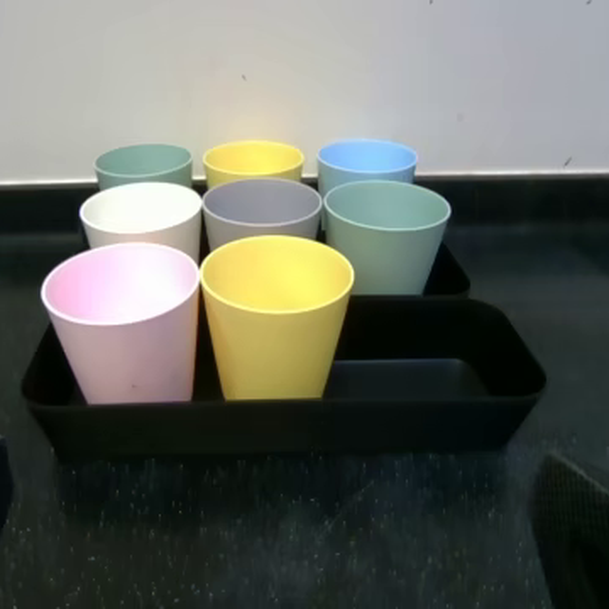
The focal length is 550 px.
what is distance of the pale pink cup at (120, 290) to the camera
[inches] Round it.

12 in.

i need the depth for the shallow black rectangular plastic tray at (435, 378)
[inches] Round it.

13 in.

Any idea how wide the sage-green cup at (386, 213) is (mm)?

67 mm.

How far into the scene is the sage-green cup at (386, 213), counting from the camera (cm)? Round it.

37 cm.

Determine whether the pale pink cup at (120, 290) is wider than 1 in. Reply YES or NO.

YES.

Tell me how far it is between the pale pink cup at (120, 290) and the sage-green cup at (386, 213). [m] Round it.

0.18 m.

